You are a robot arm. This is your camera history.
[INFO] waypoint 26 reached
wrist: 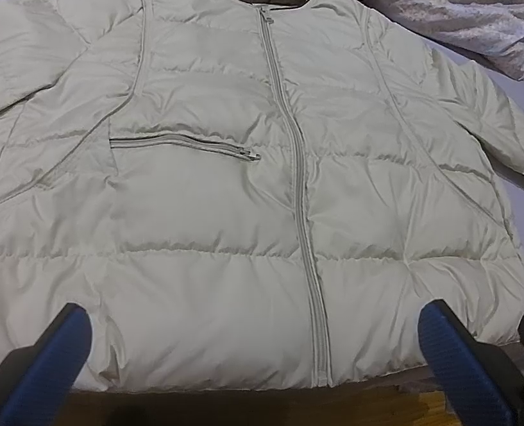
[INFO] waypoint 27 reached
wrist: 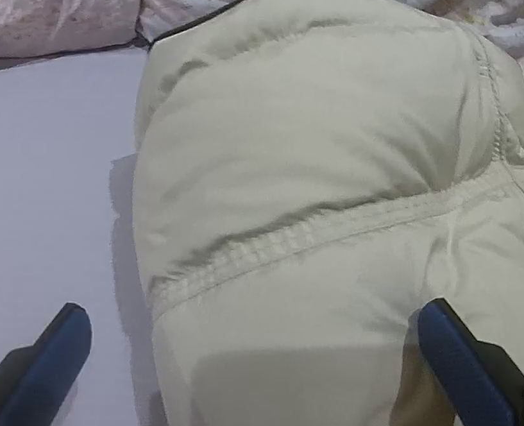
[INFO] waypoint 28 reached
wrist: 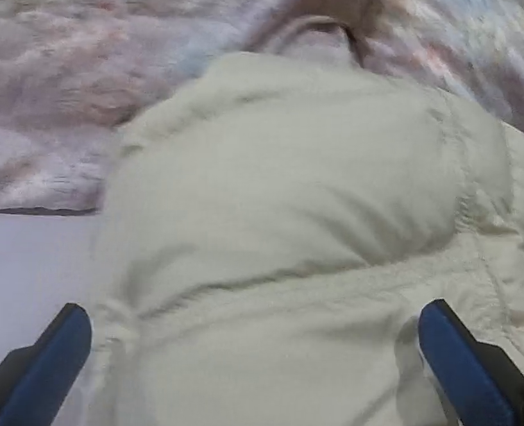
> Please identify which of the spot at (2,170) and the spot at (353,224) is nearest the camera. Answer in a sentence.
Of the spot at (353,224) and the spot at (2,170), the one nearer the lens is the spot at (353,224).
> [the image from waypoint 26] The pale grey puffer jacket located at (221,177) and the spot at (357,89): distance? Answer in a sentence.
In the real scene, the pale grey puffer jacket located at (221,177) and the spot at (357,89) are separated by 226 millimeters, point to point.
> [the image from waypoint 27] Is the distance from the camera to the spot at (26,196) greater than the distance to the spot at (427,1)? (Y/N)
N
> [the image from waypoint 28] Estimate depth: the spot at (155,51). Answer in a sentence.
Seen from the camera, the spot at (155,51) lies at a depth of 207 millimeters.
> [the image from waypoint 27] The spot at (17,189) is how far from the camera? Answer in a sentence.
The camera is separated from the spot at (17,189) by 190 millimeters.
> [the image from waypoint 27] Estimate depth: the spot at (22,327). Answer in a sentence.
The z-distance from the camera to the spot at (22,327) is 157 millimeters.
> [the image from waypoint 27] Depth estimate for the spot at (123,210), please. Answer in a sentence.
The depth of the spot at (123,210) is 205 millimeters.
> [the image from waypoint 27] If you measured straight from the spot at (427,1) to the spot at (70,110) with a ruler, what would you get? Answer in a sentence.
The 3D distance between the spot at (427,1) and the spot at (70,110) comes to 306 millimeters.
